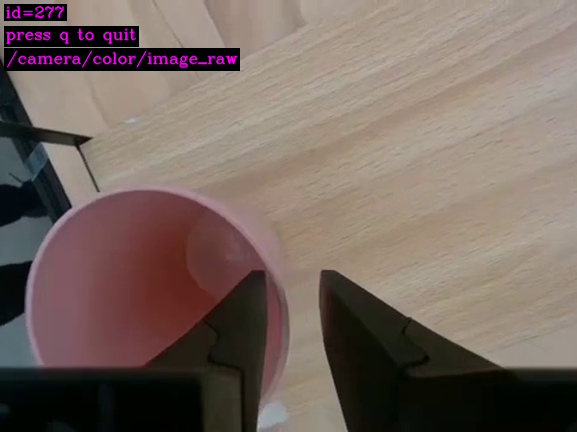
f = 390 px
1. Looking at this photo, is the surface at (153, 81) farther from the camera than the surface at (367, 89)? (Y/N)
Y
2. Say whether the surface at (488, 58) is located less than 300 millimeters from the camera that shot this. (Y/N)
Y
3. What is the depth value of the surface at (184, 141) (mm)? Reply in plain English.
Close to 213 millimeters.
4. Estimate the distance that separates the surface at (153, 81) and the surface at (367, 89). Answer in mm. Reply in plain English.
Just about 145 millimeters.
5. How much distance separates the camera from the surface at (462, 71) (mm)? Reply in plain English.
I'd say 197 millimeters.
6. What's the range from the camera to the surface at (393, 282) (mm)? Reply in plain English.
Roughly 212 millimeters from the viewpoint.
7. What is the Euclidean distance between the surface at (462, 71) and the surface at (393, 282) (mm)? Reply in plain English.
Estimated: 112 millimeters.
